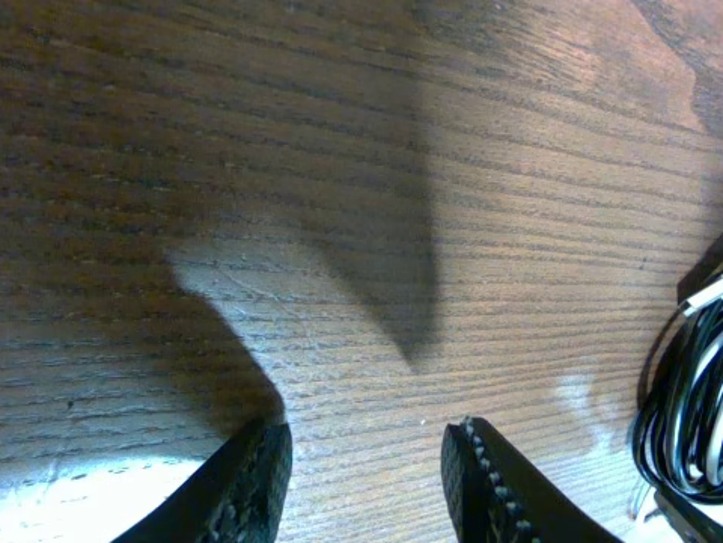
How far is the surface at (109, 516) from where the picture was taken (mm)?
about 87 mm

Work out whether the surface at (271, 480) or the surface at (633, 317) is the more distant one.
the surface at (633, 317)

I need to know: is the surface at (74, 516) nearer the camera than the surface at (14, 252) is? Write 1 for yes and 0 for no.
0

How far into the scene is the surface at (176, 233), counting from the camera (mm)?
about 71 mm

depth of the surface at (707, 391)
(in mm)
about 168 mm

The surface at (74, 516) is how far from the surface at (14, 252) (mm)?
about 50 mm

